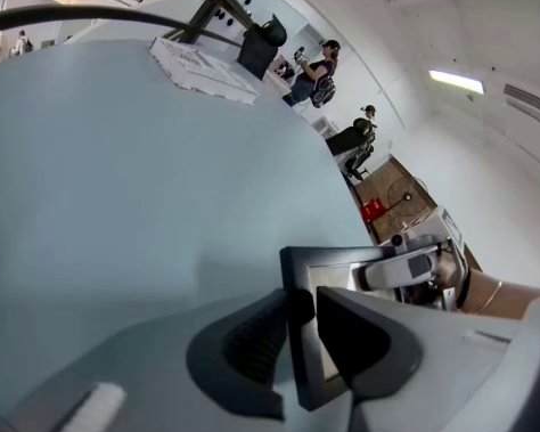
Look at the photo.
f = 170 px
Operator: Estimate how far from the lens the spot at pixel <393, 260> is.
Robot: 12.6 cm
Operator: How far off is the table at <235, 162> from whoever took this picture?
Robot: 23.7 cm
Operator: Estimate how far from the lens the spot at pixel <187, 287> is.
Robot: 11.6 cm
